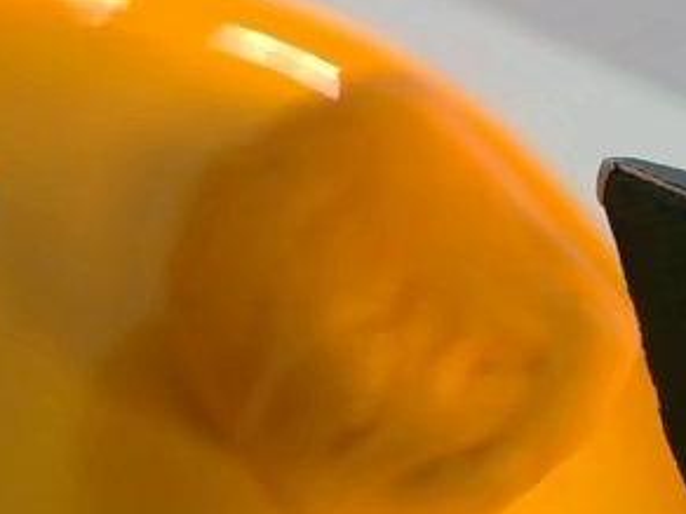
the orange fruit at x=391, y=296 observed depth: 147 millimetres
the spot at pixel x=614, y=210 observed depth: 106 millimetres
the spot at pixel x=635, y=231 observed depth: 102 millimetres
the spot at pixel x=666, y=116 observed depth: 304 millimetres
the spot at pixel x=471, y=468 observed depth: 147 millimetres
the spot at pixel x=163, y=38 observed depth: 215 millimetres
